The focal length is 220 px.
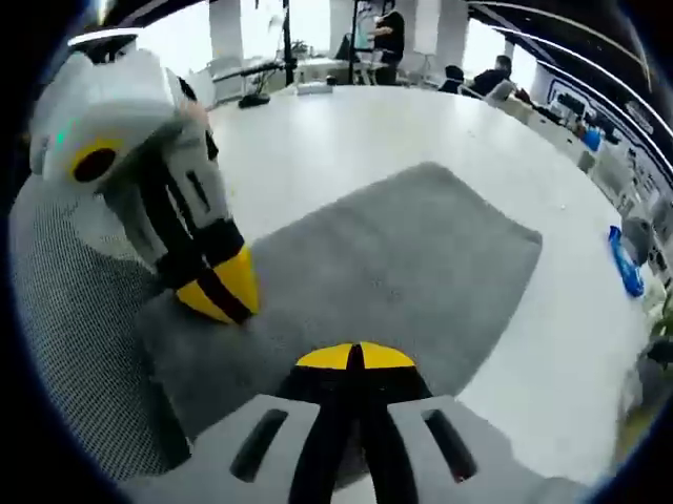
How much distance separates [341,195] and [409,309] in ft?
0.455

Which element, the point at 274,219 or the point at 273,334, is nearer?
the point at 273,334

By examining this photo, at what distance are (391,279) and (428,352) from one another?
6.3 cm

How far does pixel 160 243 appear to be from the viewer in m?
0.097

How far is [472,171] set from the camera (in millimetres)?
292

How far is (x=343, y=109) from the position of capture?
44.3cm

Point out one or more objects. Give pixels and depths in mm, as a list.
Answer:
- table (347, 137): 337 mm

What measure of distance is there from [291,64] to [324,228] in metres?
0.902

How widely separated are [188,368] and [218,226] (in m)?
0.110

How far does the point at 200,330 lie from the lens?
132mm

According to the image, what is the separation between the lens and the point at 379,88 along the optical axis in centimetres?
64.1

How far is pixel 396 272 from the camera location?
0.173m

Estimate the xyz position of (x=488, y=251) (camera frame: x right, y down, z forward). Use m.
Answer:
(0.141, 0.007, 0.193)

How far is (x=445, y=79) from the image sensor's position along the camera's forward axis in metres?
2.091

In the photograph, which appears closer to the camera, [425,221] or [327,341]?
[327,341]

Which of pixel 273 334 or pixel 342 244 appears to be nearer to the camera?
pixel 273 334

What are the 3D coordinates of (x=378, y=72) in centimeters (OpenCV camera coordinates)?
(30.2, -180.1, 180.2)

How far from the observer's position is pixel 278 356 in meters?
0.128
